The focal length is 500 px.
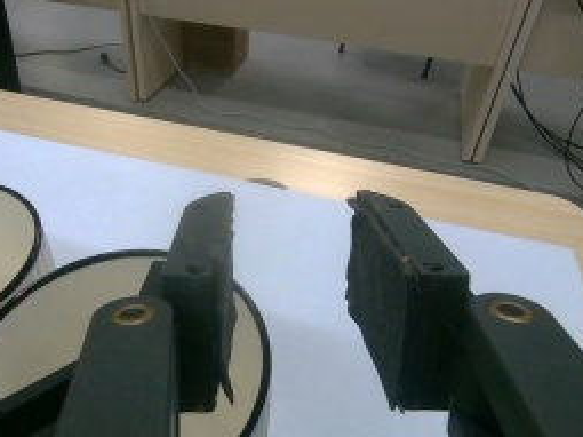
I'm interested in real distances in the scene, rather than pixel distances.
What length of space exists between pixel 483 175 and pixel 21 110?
1460 millimetres

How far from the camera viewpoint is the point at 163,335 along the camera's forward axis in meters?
0.063

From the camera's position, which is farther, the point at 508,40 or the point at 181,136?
the point at 508,40

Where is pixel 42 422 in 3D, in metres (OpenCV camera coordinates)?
(-0.031, 0.026, 0.061)

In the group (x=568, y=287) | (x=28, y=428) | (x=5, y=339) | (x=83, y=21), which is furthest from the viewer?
(x=83, y=21)

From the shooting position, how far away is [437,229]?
347mm

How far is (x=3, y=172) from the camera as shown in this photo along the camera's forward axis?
35.3cm

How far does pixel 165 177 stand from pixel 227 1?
1339 mm

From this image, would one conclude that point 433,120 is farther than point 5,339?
Yes

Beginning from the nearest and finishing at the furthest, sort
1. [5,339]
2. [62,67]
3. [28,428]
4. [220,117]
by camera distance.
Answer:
[28,428] < [5,339] < [220,117] < [62,67]

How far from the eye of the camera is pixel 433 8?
4.642 ft

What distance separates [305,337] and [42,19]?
107.54 inches

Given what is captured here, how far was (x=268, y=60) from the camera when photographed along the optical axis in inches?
87.59

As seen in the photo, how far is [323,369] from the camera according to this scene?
25.4 centimetres

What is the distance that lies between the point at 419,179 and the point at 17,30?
2.506 metres

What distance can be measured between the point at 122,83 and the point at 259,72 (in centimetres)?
58.0

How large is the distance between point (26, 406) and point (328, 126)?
1.791 meters

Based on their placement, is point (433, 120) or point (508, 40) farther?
point (433, 120)

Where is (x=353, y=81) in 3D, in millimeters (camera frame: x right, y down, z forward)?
(257, -585, 2121)

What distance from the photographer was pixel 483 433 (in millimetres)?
71

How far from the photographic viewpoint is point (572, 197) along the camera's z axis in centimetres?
157.8

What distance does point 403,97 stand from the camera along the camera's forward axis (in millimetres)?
2040

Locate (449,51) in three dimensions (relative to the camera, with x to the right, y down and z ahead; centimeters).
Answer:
(46.3, -49.6, 149.6)
